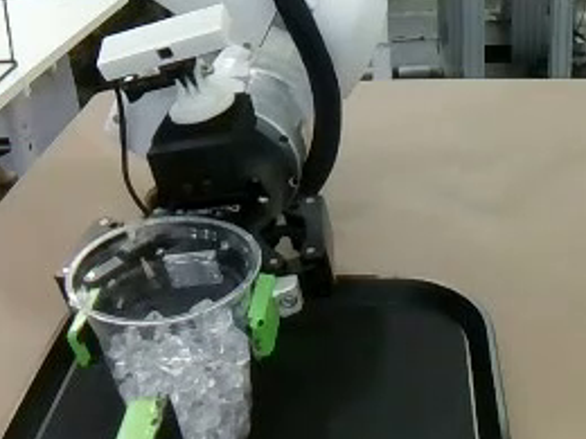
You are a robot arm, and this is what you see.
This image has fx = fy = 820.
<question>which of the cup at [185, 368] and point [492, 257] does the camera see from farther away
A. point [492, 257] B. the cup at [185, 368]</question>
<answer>A</answer>
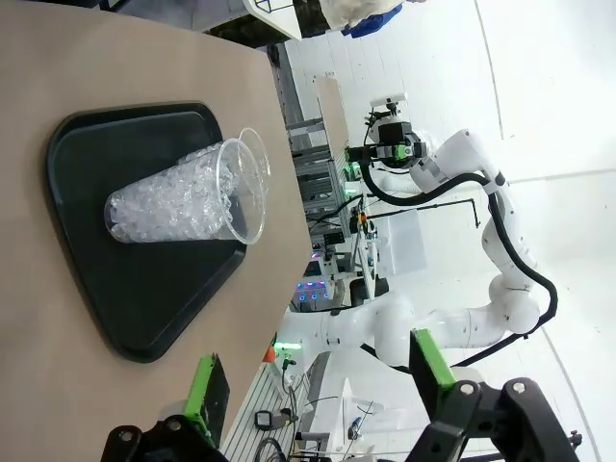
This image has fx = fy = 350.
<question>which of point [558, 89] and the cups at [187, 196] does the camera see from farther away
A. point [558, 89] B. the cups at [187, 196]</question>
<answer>A</answer>
